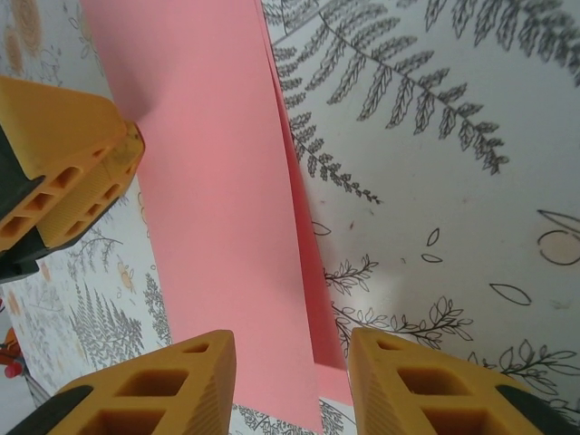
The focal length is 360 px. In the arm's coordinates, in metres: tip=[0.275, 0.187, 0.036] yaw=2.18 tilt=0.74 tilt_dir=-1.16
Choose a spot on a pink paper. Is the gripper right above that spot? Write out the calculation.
Pink paper: pixel (186, 61)
Spot straight below the gripper: (342, 309)
Error right in the picture ≈ -0.066 m
Error up in the picture ≈ 0.074 m
Picture right, in the arm's axes = (cos(yaw), sin(yaw)) = (cos(2.18), sin(2.18)) = (-0.572, 0.820)
Picture up, in the arm's axes = (-sin(yaw), cos(yaw)) = (-0.820, -0.572)
Move = error right * picture right + error up * picture up = -0.066 * (-0.572, 0.820) + 0.074 * (-0.820, -0.572) = (-0.023, -0.096) m
Target = tip + move = (0.275, 0.187) + (-0.023, -0.096) = (0.252, 0.091) m
Length of the move = sqrt((-0.023)^2 + (-0.096)^2) = 0.099 m
Lined up (within 0.02 m)? 0.099 >= 0.02, so no
